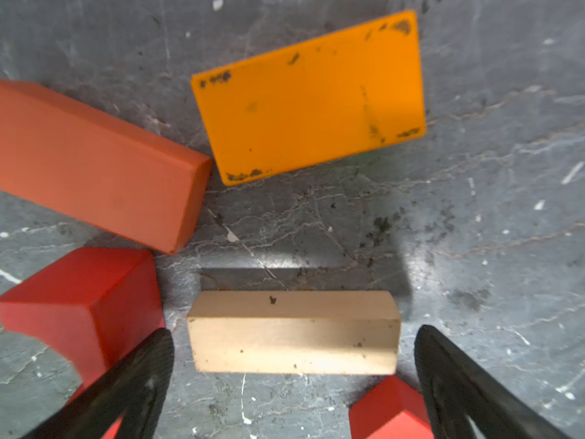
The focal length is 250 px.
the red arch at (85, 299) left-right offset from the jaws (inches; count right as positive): -2.3
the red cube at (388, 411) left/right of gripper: right
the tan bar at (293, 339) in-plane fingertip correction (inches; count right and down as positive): [0.0, -0.2]
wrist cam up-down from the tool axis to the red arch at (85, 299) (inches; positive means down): -1.2
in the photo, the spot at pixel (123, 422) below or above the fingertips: below
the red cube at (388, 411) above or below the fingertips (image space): below
